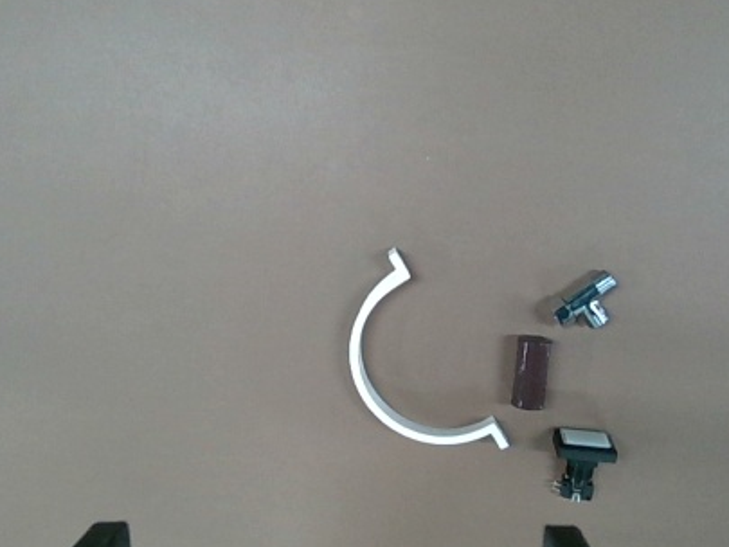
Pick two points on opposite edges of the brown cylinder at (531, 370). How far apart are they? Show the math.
Real span ≈ 6.4 cm
Opposite edges: (527, 410), (535, 336)
Apparent span = √((535 - 527)² + (410 - 336)²) = 74 px
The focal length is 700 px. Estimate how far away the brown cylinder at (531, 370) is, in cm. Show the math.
Depth = focal length × real span / apparent span = 700 × 6.4 / 74 = 60.5 cm
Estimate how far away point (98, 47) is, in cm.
60.5
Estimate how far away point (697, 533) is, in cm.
63.2
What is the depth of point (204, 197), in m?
0.620
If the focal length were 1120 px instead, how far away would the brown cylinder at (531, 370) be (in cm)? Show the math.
Depth = focal length × real span / apparent span = 1120 × 6.4 / 74 = 96.9 cm
